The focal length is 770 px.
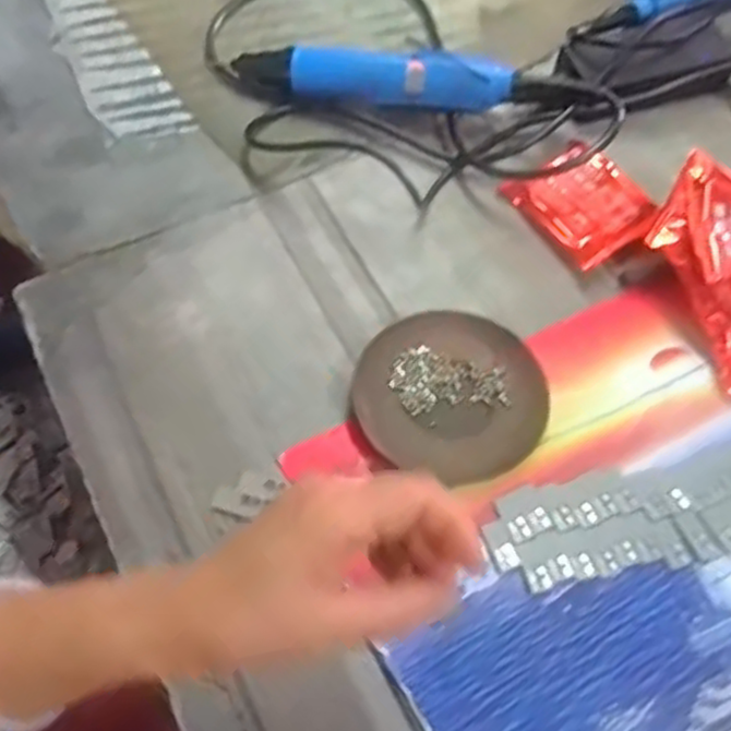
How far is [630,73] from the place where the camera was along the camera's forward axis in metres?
0.599

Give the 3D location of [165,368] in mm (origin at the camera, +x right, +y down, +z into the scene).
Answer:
(-127, 2, 489)

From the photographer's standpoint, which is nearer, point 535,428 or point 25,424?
point 535,428

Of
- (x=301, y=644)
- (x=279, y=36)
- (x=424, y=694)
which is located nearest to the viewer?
(x=301, y=644)

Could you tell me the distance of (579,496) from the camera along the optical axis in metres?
0.456

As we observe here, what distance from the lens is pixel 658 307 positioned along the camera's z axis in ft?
1.727

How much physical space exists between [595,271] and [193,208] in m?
0.288

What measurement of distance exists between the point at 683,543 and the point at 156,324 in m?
0.352

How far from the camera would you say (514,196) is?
22.24 inches

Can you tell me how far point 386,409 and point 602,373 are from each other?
14.4 centimetres

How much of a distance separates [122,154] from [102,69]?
9.8 cm

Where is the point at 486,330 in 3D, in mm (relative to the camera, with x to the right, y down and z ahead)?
(79, -23, 507)

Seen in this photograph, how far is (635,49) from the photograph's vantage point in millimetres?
597

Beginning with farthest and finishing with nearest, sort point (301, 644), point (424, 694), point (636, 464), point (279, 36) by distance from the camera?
point (279, 36), point (636, 464), point (424, 694), point (301, 644)

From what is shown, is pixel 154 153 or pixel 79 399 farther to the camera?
pixel 154 153

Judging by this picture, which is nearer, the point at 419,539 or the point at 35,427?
the point at 419,539

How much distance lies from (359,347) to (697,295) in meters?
0.225

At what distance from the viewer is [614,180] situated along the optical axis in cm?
55.9

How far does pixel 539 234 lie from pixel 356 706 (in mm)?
336

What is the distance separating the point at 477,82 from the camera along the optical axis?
22.21 inches

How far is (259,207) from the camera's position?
0.558 metres

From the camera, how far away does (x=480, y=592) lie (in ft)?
1.404

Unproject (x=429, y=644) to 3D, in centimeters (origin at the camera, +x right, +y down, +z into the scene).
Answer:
(3.4, 15.0, 41.3)
